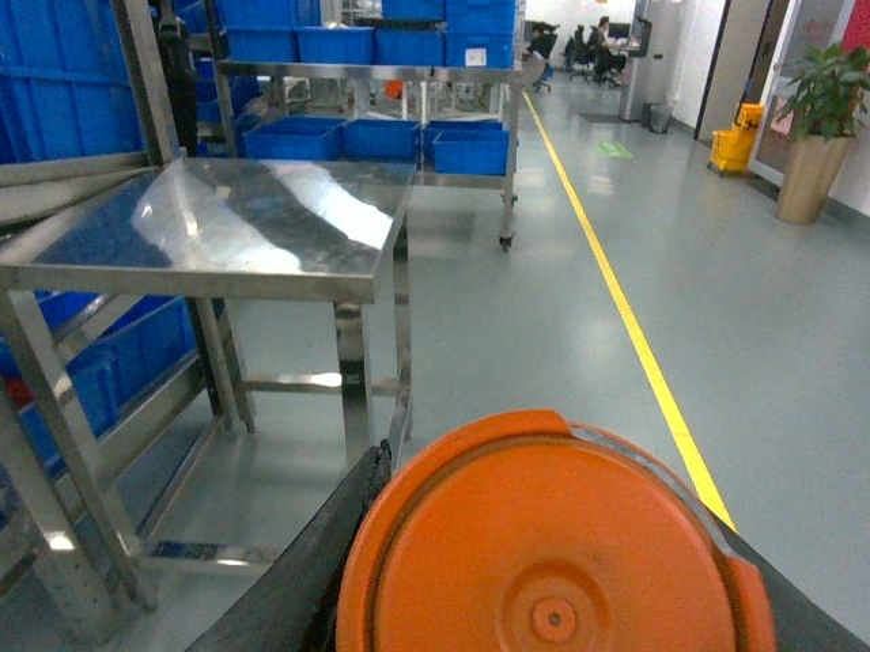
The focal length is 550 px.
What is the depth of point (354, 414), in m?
0.816
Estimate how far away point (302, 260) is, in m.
0.746
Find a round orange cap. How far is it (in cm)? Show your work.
Pixel: (551, 545)
Edges: (359, 530), (719, 530)
Span in the image = 719 − 359 = 360 px
True span ≈ 4.4 cm
Distance = focal length × true span ÷ span in the image = 550 × 4.4 ÷ 360 = 6.7 cm
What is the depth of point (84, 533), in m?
1.040
